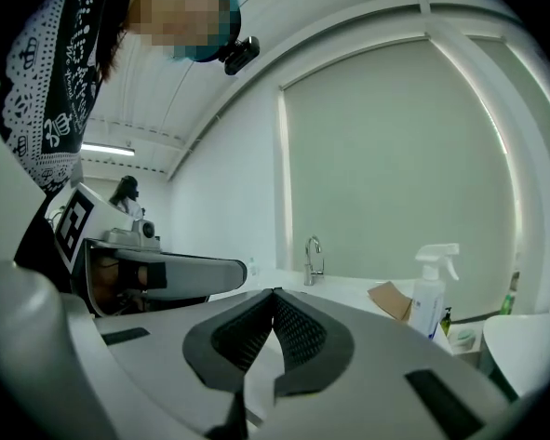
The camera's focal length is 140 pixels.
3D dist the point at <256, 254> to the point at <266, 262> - 113 millimeters
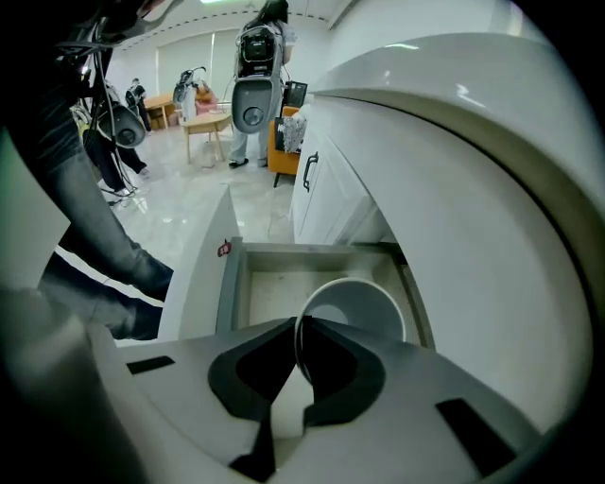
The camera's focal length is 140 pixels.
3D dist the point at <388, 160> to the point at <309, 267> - 167 millimeters
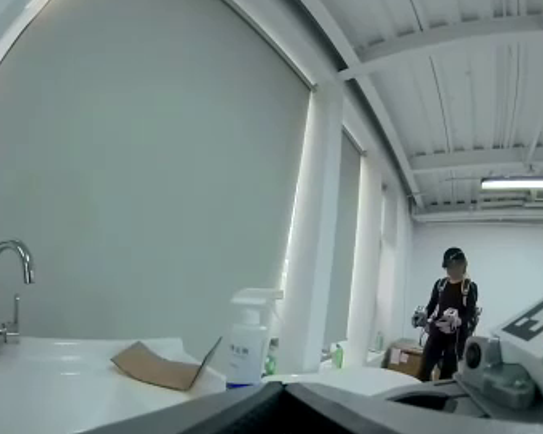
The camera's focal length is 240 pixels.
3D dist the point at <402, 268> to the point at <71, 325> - 3267 millimeters
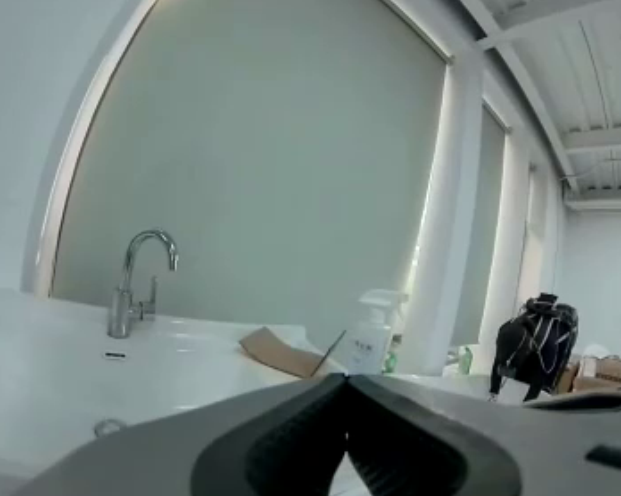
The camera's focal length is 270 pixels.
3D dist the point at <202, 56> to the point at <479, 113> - 1635 millimeters
